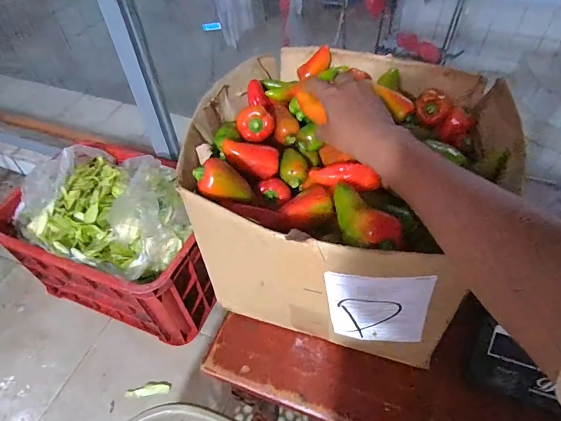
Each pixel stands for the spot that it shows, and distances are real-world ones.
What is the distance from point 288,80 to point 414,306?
0.409 m

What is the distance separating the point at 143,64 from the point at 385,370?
76.5 cm

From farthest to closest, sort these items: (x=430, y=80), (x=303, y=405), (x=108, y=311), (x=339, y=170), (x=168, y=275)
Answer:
(x=108, y=311) > (x=168, y=275) > (x=430, y=80) > (x=303, y=405) > (x=339, y=170)

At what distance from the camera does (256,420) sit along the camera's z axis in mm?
841

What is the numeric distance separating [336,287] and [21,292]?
1084 millimetres

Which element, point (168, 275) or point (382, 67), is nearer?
point (382, 67)

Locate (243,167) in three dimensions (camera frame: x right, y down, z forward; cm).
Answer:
(-4.6, -5.4, 46.5)

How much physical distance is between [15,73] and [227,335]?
87.06 inches

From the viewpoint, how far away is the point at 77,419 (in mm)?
870

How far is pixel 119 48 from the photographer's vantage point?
0.778 meters

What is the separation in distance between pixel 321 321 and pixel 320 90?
0.270m

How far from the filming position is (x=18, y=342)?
3.288 ft

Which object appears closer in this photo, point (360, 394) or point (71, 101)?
point (360, 394)

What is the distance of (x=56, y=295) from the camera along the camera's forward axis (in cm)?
106.6

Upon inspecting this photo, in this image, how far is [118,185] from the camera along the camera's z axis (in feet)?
2.927

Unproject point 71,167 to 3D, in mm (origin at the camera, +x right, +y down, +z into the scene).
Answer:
(-542, -112, 966)

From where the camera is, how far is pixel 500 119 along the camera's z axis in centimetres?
48.5

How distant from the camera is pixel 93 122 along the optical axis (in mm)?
1730

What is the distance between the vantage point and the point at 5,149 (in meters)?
1.364

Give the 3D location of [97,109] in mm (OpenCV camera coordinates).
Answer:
(-858, -472, 1745)

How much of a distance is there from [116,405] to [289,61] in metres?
0.852

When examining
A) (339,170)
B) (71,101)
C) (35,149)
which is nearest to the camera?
(339,170)

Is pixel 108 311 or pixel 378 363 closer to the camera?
pixel 378 363
